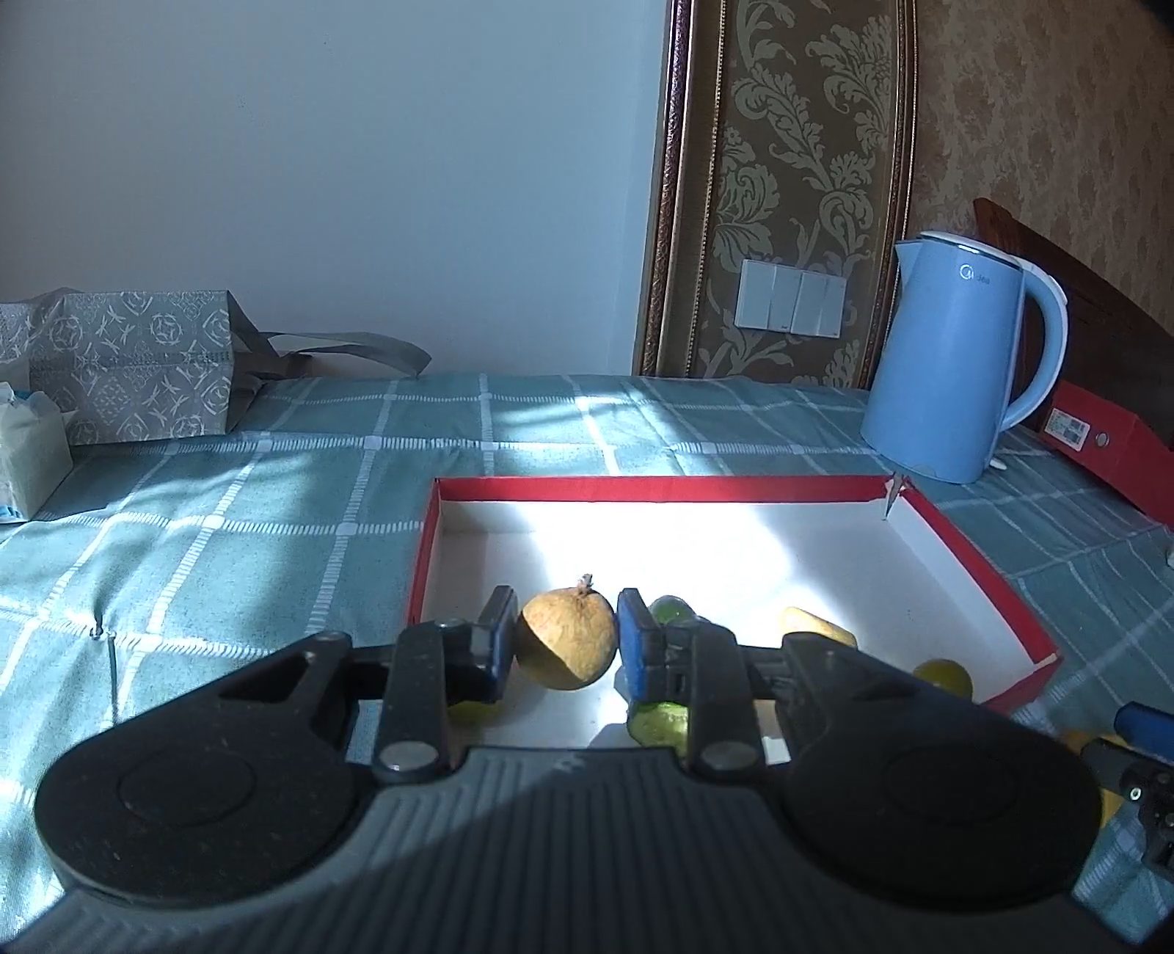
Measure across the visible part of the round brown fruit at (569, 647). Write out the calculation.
Real size ~ 2.7 cm
Endpoints: (548, 591), (584, 687)
Size in the image = sqrt((584 - 548)**2 + (687 - 591)**2) = 103 px
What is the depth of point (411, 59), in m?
0.503
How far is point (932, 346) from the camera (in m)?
0.424
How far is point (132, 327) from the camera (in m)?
0.332
